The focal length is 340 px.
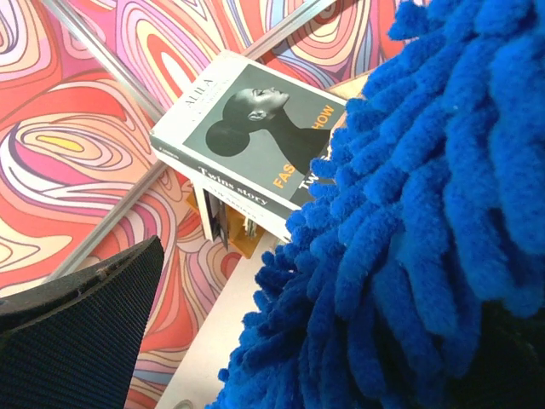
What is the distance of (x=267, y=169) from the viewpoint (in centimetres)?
40.1

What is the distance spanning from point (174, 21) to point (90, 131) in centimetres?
35.5

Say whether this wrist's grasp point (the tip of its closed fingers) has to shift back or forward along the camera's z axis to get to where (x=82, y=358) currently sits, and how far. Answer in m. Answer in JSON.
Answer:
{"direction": "back", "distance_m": 0.064}

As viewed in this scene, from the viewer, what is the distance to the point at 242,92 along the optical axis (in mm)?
449

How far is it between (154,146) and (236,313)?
0.56 metres

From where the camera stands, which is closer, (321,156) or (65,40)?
(321,156)

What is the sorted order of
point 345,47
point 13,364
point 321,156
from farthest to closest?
1. point 345,47
2. point 321,156
3. point 13,364

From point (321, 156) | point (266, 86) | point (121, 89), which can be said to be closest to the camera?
point (321, 156)

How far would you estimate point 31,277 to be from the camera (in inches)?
29.18

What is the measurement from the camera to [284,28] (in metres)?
0.65

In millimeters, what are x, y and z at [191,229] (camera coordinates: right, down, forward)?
(-247, 66, 1036)

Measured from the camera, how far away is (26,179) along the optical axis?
76.3cm

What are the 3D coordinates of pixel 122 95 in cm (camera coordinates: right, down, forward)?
(-42.5, -31.9, 95.4)

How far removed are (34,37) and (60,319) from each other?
3.333 feet

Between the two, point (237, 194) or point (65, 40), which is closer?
point (237, 194)

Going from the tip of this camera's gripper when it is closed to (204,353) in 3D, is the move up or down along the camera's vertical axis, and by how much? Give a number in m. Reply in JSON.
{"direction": "down", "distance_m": 0.345}

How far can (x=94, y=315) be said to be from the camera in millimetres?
91

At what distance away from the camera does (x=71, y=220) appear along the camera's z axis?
815mm

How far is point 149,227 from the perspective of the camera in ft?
3.10

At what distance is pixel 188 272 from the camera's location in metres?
1.01

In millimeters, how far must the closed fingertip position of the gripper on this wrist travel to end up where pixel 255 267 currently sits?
844

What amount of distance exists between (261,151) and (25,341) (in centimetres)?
36.0

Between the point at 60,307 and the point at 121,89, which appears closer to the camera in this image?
the point at 60,307

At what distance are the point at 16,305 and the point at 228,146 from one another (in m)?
0.36

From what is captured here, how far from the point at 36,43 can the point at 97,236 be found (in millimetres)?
495

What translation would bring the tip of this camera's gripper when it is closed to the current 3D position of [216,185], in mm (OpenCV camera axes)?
(-69, -47, 283)

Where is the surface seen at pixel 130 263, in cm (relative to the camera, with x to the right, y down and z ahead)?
(-4.8, 1.9, 11.4)
